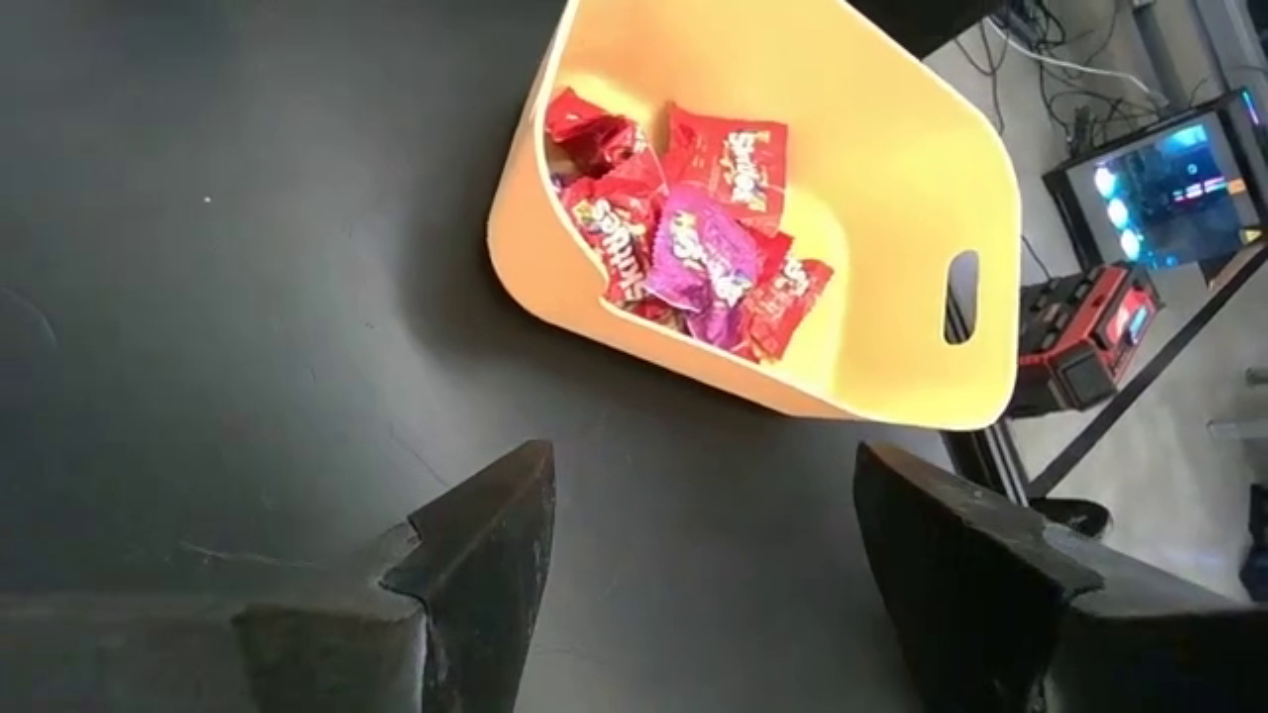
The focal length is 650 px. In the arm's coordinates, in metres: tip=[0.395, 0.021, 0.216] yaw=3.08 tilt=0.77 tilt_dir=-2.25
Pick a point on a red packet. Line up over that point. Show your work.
Red packet: pixel (728, 151)
Spot straight below the gripper: (433, 500)
Error right in the picture ≈ 0.138 m
Error up in the picture ≈ 0.195 m
Picture right, in the arm's axes = (cos(yaw), sin(yaw)) = (cos(3.08), sin(3.08)) = (-0.998, 0.062)
Picture up, in the arm's axes = (-sin(yaw), cos(yaw)) = (-0.062, -0.998)
Move = error right × picture right + error up × picture up = 0.138 × (-0.998, 0.062) + 0.195 × (-0.062, -0.998) = (-0.150, -0.186) m
Goal = tip + move = (0.395, 0.021) + (-0.150, -0.186) = (0.245, -0.165) m
Length of the move = √((-0.150)² + (-0.186)²) = 0.239 m
Lined up before the move (within 0.02 m)? 0.239 ≥ 0.02, so no
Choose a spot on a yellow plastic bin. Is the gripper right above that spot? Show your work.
Yellow plastic bin: pixel (904, 201)
Spot straight below the gripper: (433, 500)
Error right in the picture ≈ 0.264 m
Error up in the picture ≈ 0.190 m
Picture right, in the arm's axes = (cos(yaw), sin(yaw)) = (cos(3.08), sin(3.08)) = (-0.998, 0.062)
Picture up, in the arm's axes = (-sin(yaw), cos(yaw)) = (-0.062, -0.998)
Move = error right × picture right + error up × picture up = 0.264 × (-0.998, 0.062) + 0.190 × (-0.062, -0.998) = (-0.275, -0.173) m
Goal = tip + move = (0.395, 0.021) + (-0.275, -0.173) = (0.120, -0.152) m
Length of the move = √((-0.275)² + (-0.173)²) = 0.325 m
Lined up (within 0.02 m)? 0.325 ≥ 0.02, so no
